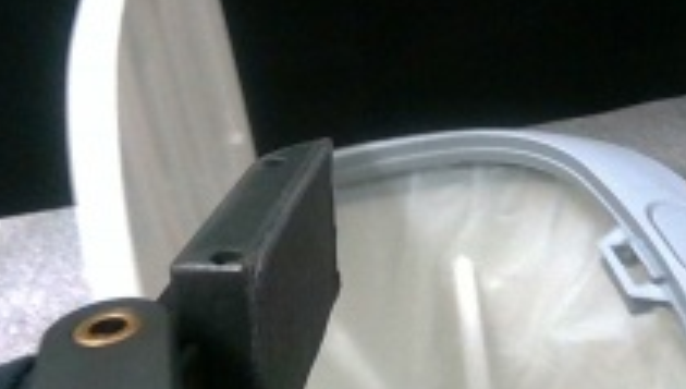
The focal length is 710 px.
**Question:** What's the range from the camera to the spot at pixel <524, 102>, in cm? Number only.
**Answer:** 145.0

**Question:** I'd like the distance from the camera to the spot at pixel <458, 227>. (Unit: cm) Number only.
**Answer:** 31.6

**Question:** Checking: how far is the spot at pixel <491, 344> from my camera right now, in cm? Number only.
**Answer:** 35.1

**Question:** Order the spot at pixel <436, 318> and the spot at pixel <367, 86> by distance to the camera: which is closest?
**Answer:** spot at pixel <436, 318>

